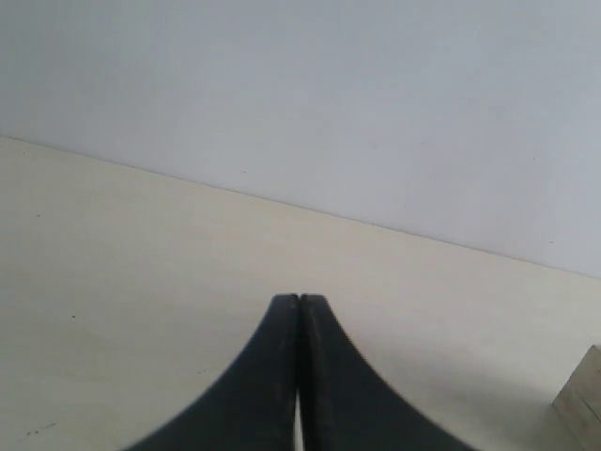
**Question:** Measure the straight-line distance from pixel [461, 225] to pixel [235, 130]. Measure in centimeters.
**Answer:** approximately 38.1cm

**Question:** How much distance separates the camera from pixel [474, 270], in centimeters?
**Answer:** approximately 68.1cm

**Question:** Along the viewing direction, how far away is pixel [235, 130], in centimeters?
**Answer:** approximately 66.4cm

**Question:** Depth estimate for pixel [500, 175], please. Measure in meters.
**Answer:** approximately 0.688m

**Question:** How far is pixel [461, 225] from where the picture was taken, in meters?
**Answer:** approximately 0.731m

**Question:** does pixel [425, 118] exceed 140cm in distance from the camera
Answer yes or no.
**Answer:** no

